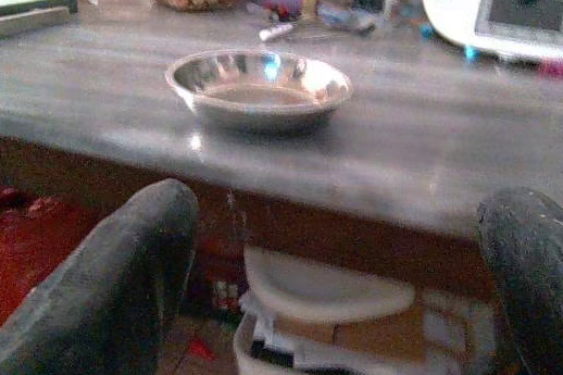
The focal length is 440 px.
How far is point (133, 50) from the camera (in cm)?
45.4
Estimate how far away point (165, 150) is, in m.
0.28
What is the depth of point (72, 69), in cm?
38.9
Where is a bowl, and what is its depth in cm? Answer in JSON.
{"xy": [259, 87], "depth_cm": 38.1}
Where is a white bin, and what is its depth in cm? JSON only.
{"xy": [326, 360], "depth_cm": 68.5}
